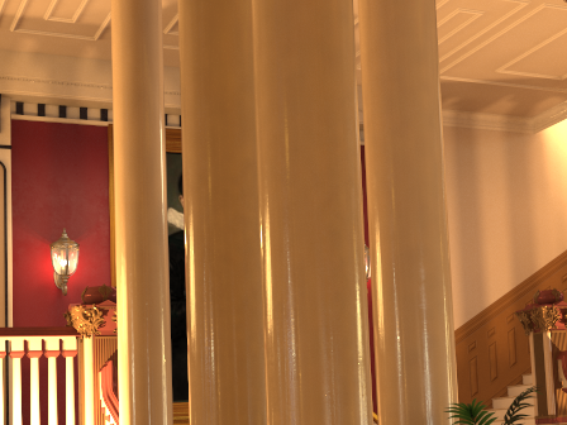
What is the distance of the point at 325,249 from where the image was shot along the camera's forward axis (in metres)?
3.53

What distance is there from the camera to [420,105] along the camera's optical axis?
4.76 metres

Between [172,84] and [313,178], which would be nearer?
[313,178]

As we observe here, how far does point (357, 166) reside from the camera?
3685 millimetres

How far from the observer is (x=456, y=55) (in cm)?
1273

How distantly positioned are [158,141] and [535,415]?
4.73 metres

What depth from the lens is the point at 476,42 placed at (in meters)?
12.4

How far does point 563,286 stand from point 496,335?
4.41 feet

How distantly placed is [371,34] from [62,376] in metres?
8.05

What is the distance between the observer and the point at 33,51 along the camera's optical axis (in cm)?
1222

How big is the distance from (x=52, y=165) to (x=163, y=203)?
512cm

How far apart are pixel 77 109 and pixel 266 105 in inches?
369

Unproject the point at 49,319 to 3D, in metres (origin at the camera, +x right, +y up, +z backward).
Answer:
(-2.47, -1.17, -12.10)

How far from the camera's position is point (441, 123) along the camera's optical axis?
485 centimetres

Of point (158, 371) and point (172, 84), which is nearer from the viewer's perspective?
point (158, 371)

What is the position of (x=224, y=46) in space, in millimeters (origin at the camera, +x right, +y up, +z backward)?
(-231, 652, -4478)

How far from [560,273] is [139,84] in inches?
351

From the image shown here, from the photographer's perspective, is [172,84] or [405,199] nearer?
[405,199]

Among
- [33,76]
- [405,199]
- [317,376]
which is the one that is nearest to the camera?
[317,376]

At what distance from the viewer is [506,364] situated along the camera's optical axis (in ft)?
47.2

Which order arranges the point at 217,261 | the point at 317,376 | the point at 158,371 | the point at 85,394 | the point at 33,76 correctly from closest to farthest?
the point at 317,376
the point at 217,261
the point at 158,371
the point at 85,394
the point at 33,76

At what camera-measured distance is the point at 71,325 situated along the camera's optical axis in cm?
870

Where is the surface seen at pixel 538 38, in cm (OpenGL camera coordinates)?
(284, 194, -1230)
